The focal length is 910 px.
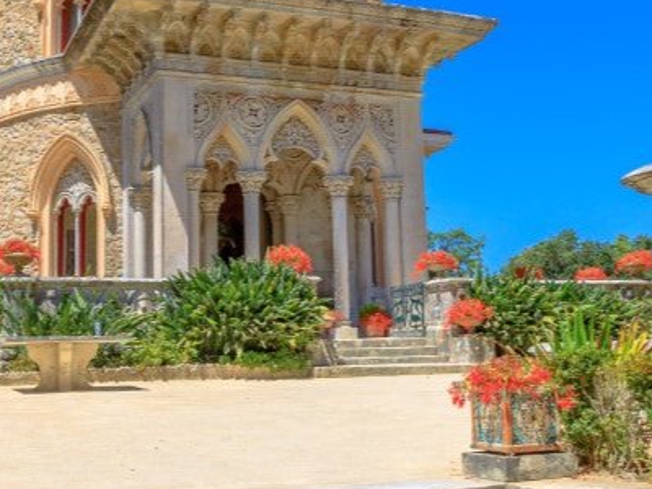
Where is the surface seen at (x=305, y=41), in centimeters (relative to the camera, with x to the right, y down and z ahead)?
(-43, -390, 1745)

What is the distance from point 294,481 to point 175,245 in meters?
11.3

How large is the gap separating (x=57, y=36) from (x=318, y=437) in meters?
15.5

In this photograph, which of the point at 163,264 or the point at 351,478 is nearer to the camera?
the point at 351,478

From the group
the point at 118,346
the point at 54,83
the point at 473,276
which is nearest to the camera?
the point at 118,346

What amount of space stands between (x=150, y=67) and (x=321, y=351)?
6326 millimetres

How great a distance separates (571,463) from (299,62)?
13370 millimetres

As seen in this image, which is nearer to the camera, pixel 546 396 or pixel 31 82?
pixel 546 396

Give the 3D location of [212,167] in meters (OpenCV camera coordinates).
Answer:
(-2.44, -1.65, 19.19)

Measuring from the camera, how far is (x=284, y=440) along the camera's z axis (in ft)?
23.8

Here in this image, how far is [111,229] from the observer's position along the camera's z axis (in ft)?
61.9

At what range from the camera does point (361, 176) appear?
18790 millimetres

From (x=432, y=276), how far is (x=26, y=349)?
309 inches

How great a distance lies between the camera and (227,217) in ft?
74.8

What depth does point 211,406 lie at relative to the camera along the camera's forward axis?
9.70m

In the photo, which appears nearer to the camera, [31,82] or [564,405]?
[564,405]

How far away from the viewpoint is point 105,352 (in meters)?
13.0

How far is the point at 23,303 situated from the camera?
12.7m

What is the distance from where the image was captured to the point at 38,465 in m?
5.84

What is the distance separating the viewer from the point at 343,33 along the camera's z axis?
17622 mm

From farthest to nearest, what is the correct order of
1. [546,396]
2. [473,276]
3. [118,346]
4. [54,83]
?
[54,83] > [473,276] > [118,346] > [546,396]

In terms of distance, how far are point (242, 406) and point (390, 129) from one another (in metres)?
9.97

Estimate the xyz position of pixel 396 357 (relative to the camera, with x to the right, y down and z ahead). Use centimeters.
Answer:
(116, 193, 1593)
